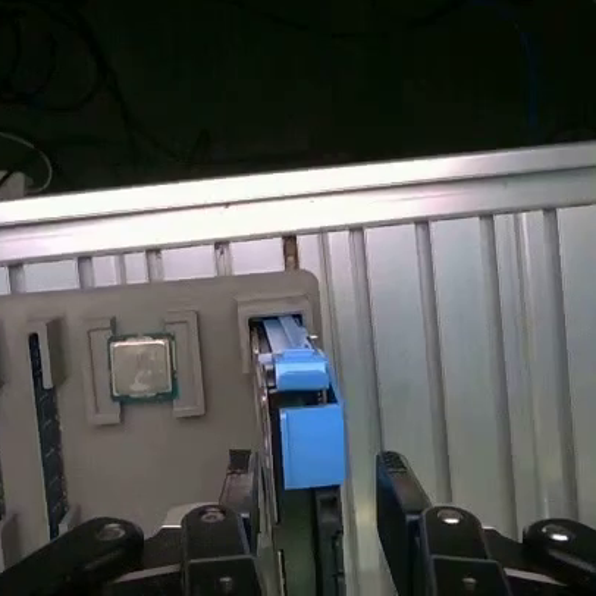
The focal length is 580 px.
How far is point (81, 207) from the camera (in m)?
0.336
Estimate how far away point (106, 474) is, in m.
0.337
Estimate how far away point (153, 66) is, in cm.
114.5
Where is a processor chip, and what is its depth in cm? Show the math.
Location: (140, 360)
Endpoints: (110, 370), (173, 365)
Apparent size = √((173 − 110)² + (370 − 365)²) = 63 px
Actual size ≈ 3.5 cm
Distance = focal length × actual size / apparent size = 580 × 3.5 / 63 = 32.2 cm
